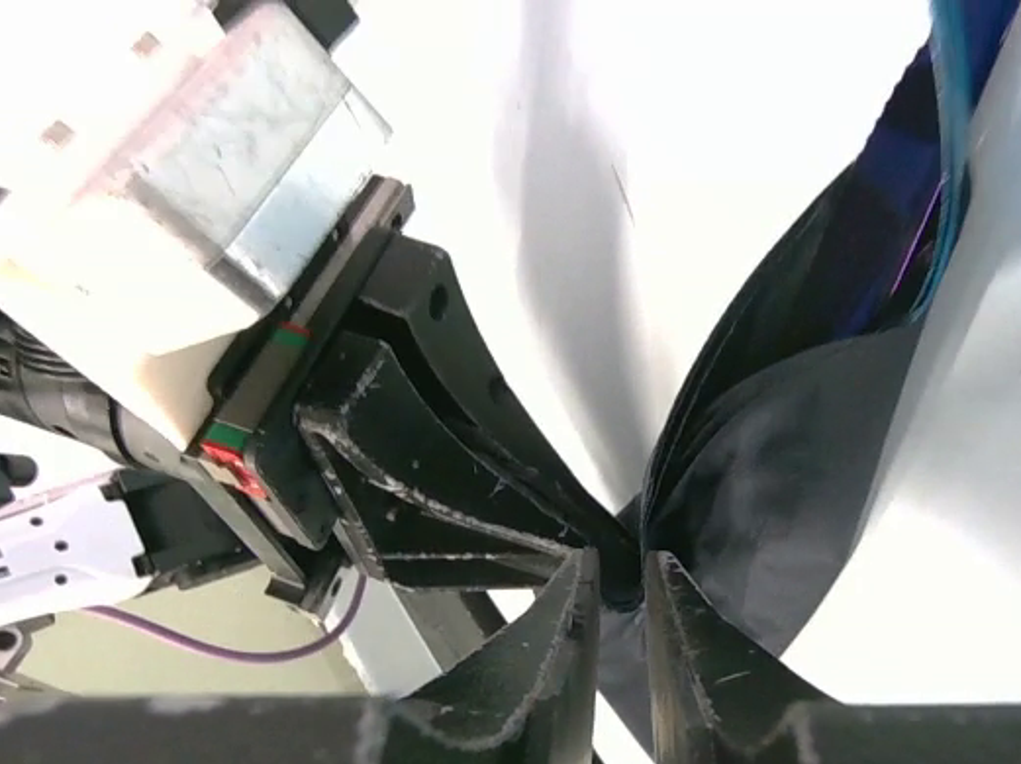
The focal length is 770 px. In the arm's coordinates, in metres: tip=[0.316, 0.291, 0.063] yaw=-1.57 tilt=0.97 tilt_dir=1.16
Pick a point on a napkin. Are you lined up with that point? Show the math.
Napkin: pixel (778, 492)
Going straight down, the gripper lands at: (758, 498)
Offset right in the picture ≈ 0.004 m
Offset up in the picture ≈ 0.003 m
Picture right, in the arm's axes = (cos(yaw), sin(yaw)) = (cos(-1.57), sin(-1.57)) = (0.001, -1.000)
Picture up, in the arm's axes = (-sin(yaw), cos(yaw)) = (1.000, 0.001)
Move = offset right × picture right + offset up × picture up = 0.004 × (0.001, -1.000) + 0.003 × (1.000, 0.001) = (0.003, -0.004) m
Goal = tip + move = (0.316, 0.291) + (0.003, -0.004) = (0.319, 0.287) m
Length of the move = √(0.003² + (-0.004)²) = 0.005 m
Lined up (within 0.02 m)? 0.005 < 0.02, so yes
